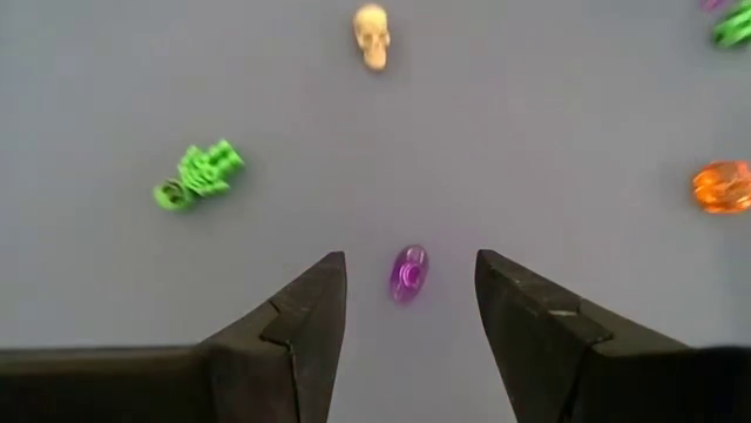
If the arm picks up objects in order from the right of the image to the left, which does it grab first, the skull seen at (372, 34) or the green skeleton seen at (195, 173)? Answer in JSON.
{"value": "the skull"}
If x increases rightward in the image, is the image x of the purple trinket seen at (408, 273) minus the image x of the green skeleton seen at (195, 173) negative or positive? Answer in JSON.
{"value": "positive"}
